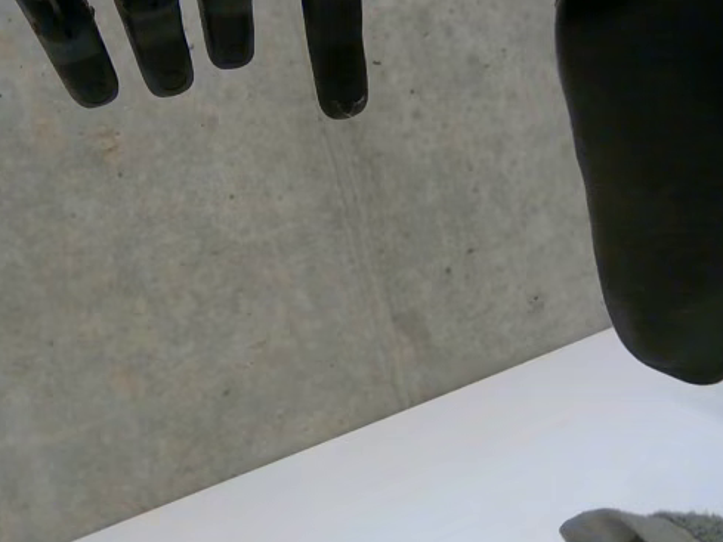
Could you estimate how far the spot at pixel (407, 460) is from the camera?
63.1 cm
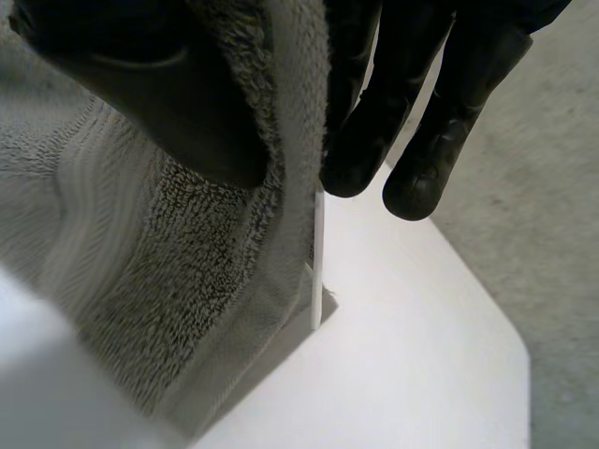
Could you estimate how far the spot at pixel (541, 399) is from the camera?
65.5 cm
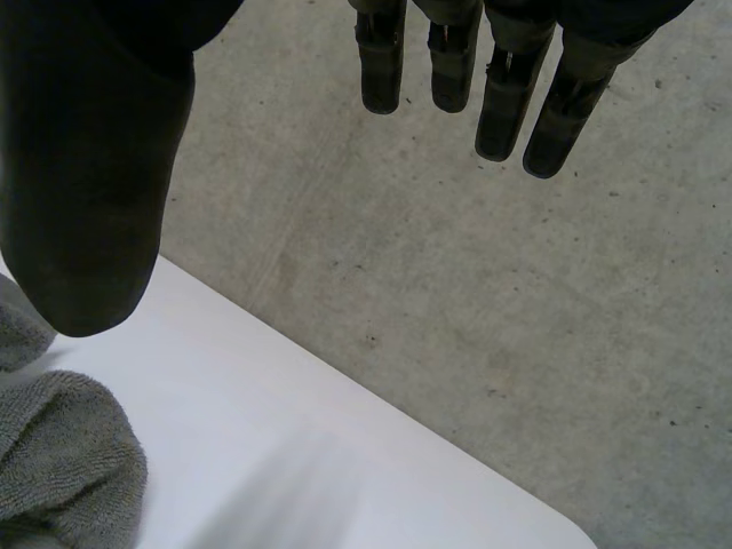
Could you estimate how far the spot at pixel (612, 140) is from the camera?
62.0 cm
